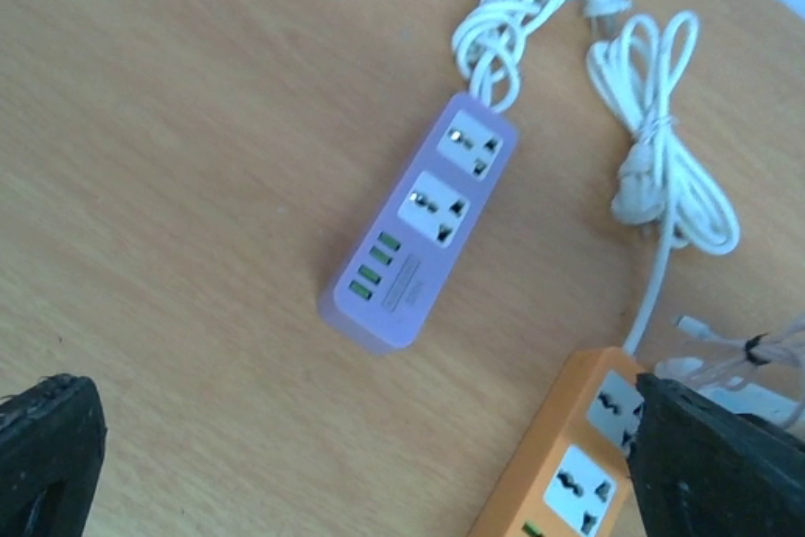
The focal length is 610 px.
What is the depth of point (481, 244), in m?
0.374
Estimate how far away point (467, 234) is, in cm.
33.8
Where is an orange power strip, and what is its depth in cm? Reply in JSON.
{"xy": [546, 520], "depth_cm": 29.7}
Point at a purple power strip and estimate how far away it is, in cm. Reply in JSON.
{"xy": [384, 291], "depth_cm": 31.1}
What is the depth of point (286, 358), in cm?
31.5
